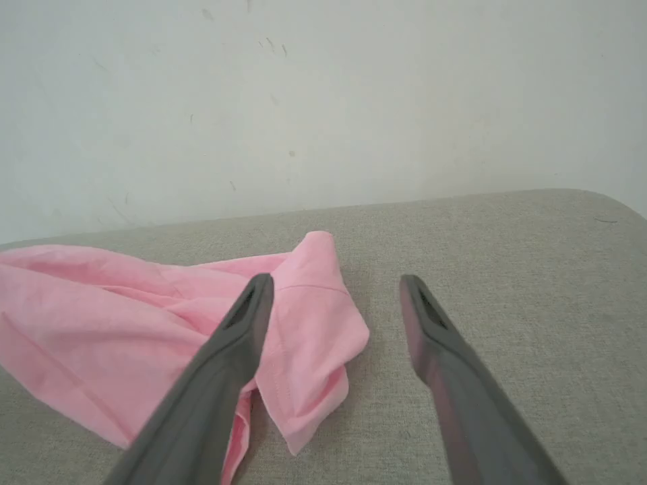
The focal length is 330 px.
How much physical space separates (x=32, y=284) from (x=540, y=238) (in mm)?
434

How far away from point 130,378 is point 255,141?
1.477 feet

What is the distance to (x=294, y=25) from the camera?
489 mm

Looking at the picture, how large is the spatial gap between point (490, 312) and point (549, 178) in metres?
0.406

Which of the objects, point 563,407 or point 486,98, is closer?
point 563,407

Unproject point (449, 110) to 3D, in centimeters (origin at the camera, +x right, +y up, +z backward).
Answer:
(19.5, 20.2, -51.1)

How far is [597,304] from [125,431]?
0.358 metres

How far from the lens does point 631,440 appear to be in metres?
0.162

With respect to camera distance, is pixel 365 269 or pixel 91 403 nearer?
pixel 91 403

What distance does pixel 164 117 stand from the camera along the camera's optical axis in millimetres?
588

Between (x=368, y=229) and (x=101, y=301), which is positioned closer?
(x=101, y=301)

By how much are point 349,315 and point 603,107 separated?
52.6 centimetres

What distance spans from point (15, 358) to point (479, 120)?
596 mm

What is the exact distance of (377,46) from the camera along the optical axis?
487 millimetres

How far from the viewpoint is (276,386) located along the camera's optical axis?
0.190 m

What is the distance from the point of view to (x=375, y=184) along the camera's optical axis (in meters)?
0.589

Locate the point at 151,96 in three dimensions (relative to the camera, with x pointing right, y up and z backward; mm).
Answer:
(-279, 239, -572)

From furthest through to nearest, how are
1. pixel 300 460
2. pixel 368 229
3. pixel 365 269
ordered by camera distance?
pixel 368 229 → pixel 365 269 → pixel 300 460

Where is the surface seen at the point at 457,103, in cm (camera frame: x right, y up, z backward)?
(20.5, 21.0, -50.4)

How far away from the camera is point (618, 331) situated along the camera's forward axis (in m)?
0.223

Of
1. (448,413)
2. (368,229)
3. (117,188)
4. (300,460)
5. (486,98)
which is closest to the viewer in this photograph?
(448,413)

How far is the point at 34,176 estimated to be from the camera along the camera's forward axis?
0.694m

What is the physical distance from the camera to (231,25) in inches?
19.75
